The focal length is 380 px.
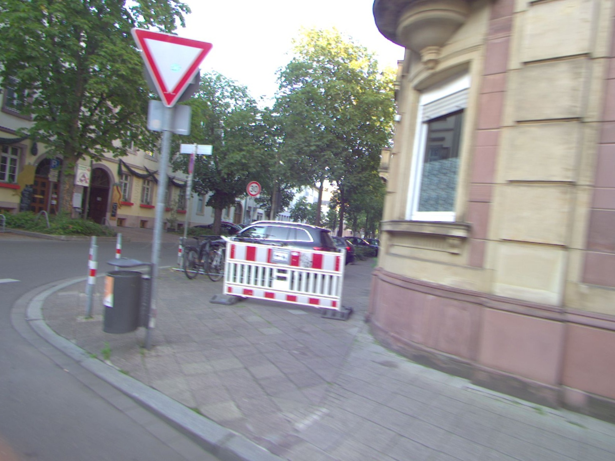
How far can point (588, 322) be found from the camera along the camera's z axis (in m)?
3.46

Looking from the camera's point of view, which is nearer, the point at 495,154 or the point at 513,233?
the point at 513,233

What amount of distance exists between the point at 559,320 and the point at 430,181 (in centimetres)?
263

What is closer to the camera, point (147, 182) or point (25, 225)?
point (25, 225)

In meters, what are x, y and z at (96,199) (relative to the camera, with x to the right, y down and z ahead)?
(-14.54, -2.01, 26.97)

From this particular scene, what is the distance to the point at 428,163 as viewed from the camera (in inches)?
218

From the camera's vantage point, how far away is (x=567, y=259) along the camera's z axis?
361 cm

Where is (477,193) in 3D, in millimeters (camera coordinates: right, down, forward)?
(1950, -406, 4282)

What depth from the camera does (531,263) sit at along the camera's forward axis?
148 inches

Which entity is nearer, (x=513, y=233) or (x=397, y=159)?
(x=513, y=233)

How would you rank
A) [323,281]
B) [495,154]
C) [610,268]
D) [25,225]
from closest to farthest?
[610,268]
[495,154]
[323,281]
[25,225]

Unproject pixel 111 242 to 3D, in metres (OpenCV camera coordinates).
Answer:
(-8.85, 0.55, 17.55)

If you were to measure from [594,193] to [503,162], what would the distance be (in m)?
0.90

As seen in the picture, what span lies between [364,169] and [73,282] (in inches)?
820

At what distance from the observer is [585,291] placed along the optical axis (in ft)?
11.6

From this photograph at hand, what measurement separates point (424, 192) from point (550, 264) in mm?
2198

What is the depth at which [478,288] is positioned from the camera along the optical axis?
4139 mm

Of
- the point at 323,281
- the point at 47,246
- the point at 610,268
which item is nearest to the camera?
the point at 610,268

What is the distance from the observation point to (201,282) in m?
8.71

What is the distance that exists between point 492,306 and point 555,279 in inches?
25.1

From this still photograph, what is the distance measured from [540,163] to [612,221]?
0.84m

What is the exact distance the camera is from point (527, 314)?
12.1ft

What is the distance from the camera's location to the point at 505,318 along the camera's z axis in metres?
3.83
